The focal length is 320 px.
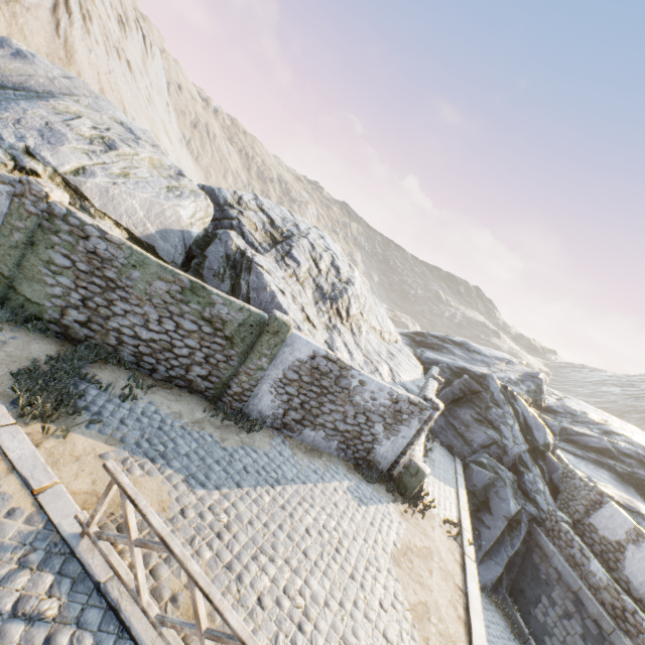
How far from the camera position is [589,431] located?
928 inches

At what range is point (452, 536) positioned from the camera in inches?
402

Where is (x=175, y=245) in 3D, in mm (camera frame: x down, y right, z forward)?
(-2682, -5101, 11219)

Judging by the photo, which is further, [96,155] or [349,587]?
[96,155]

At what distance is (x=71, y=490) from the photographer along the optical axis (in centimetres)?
519

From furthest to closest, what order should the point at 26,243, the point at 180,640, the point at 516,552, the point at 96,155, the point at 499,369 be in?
1. the point at 499,369
2. the point at 516,552
3. the point at 96,155
4. the point at 26,243
5. the point at 180,640

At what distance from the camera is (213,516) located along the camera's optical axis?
245 inches

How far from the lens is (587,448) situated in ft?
73.8

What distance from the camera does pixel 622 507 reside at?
56.7 feet

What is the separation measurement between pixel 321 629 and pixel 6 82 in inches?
674

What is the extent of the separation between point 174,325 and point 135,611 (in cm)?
590

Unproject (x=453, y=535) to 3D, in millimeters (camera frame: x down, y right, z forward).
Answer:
(6754, 4135, 10219)

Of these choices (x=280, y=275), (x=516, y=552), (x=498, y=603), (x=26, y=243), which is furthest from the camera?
(x=516, y=552)

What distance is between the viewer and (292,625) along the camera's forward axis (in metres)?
5.30

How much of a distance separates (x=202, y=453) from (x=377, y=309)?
2015 cm

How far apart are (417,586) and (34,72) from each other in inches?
779

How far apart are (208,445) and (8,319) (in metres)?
5.53

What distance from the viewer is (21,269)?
763 cm

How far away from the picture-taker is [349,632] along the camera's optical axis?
573 cm

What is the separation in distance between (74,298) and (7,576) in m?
5.96

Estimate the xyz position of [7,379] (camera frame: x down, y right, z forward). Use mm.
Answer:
(1114, -6161, 6309)

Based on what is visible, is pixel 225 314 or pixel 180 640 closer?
pixel 180 640

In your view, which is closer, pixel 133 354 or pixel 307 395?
pixel 133 354
